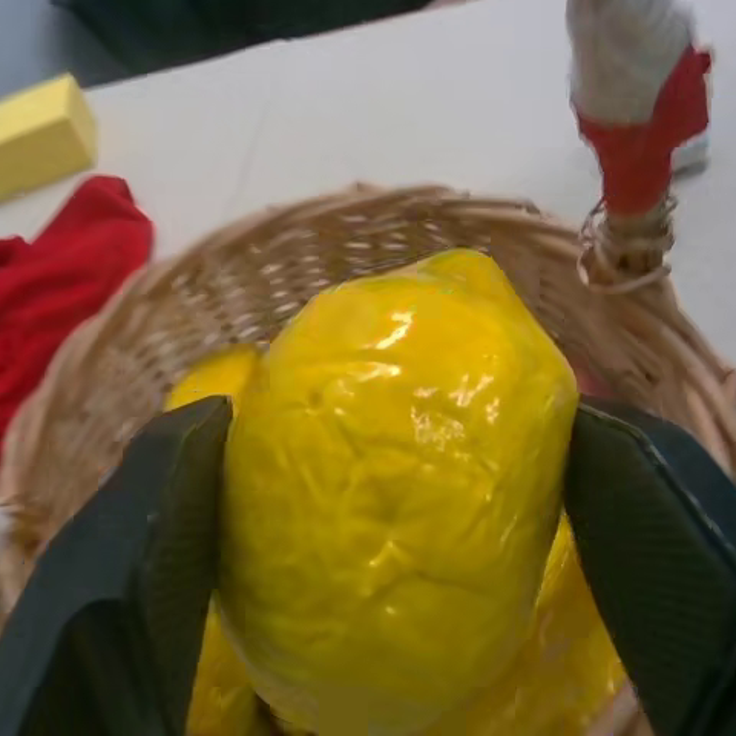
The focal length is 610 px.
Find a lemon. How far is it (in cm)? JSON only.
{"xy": [402, 428], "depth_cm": 7.6}
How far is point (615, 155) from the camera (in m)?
0.141
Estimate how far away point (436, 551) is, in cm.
7.4
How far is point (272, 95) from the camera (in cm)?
55.0
